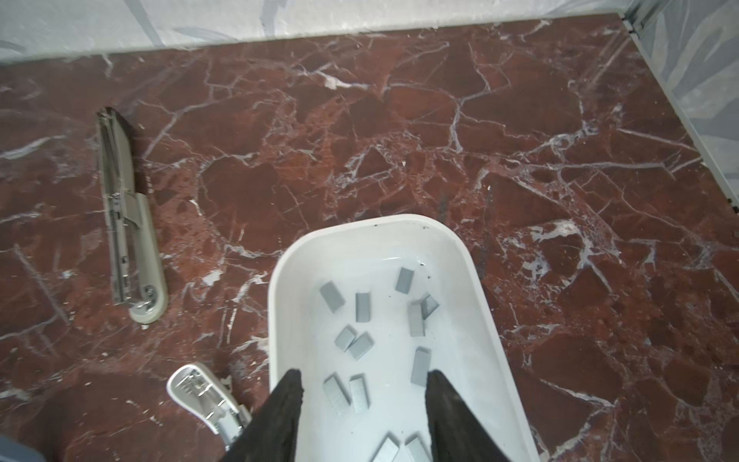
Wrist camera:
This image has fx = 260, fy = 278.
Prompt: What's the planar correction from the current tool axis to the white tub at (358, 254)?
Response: 0.1cm to the right; 4.4cm down

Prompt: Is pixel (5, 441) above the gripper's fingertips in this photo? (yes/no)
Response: No

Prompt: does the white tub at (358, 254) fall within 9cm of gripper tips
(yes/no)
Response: No

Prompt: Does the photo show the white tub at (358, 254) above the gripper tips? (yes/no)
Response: Yes

